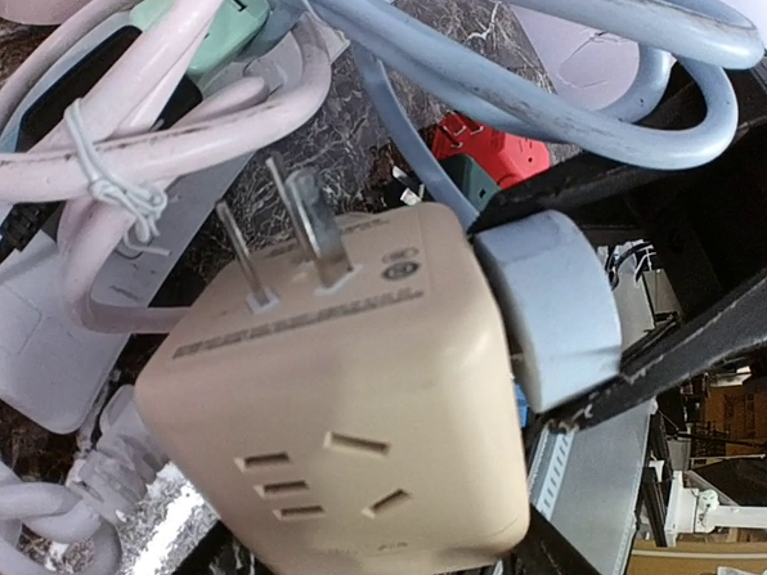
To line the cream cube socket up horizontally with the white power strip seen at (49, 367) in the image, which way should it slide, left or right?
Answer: left
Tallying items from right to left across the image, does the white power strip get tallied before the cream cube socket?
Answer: no
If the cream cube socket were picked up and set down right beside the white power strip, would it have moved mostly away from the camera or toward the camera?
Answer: away from the camera
